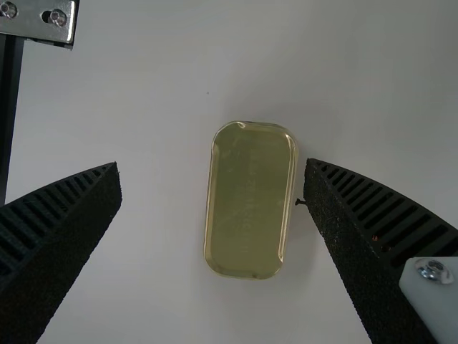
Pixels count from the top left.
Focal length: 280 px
Tell me the width of the gold can at 253,163 in the real world.
[1] 0.051 m
[2] 0.017 m
[3] 0.029 m
[4] 0.087 m
=> 1
Give me the longest visible dimension of the gold can at 253,163.
[1] 0.064 m
[2] 0.096 m
=> 2
